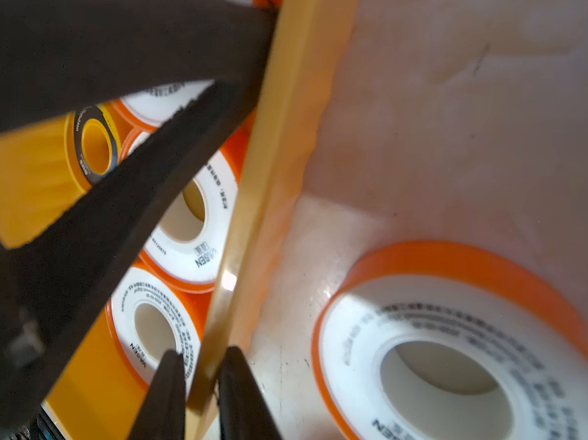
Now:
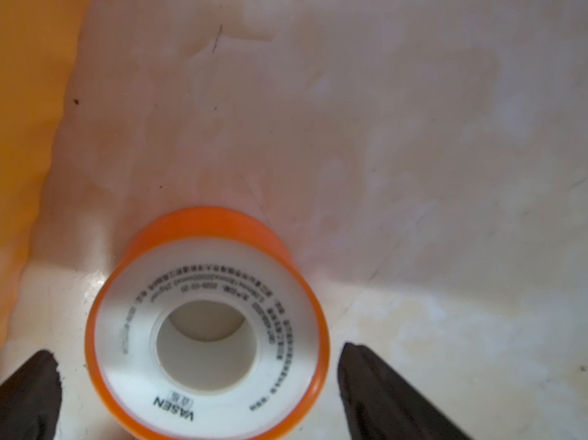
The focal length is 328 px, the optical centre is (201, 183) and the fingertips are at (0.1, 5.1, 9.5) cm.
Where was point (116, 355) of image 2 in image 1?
[338, 363]
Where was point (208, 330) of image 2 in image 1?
[444, 378]
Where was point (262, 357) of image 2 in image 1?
[522, 437]
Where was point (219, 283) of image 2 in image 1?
[462, 332]
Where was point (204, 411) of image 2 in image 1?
out of view
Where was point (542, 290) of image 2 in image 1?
out of view
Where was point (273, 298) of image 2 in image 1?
[546, 374]
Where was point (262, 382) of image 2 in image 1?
out of view
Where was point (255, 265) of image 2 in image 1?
[520, 328]
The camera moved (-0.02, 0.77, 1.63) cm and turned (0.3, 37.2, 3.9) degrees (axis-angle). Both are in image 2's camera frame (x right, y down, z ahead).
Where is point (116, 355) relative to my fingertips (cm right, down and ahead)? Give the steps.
In image 1: (338, 363)
Lens distortion: small
Corrected for the turn = (338, 363) rotated by (-0.3, -37.2, -3.9) degrees = (128, 353)
Shift in x = 128 − 116 = 12 px
Pixels from centre = 128 − 201 = -73 px
Depth = (focal length × move right − pixels from centre × move ahead) ÷ shift = (328 × (-0.02) − (-73) × 1.63) ÷ 12 = (-6.56 − (-118.99)) ÷ 12 = 112.43 ÷ 12 = 9.4 cm
Right of the camera ≈ -2.4 cm
Down from the camera ≈ 4.6 cm
Offset = (right, down, depth) − fingertips = (-2.4, 4.6, 9.4) − (0.1, 5.1, 9.5) = (-2.5, -0.5, -0.1) cm
Between the fingers? maybe
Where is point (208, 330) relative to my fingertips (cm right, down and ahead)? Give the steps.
In image 1: (444, 378)
Lens distortion: small
Corrected for the turn = (444, 378) rotated by (-0.3, -37.2, -3.9) degrees = (207, 333)
Shift in y = 333 − 330 = 3 px, too small to triangulate
Depth ≈ 12.3 cm
Right of the camera ≈ 0.3 cm
Down from the camera ≈ 5.2 cm
Offset = (right, down, depth) − fingertips = (0.3, 5.2, 12.3) − (0.1, 5.1, 9.5) = (0.2, 0.1, 2.8) cm
Between the fingers? no
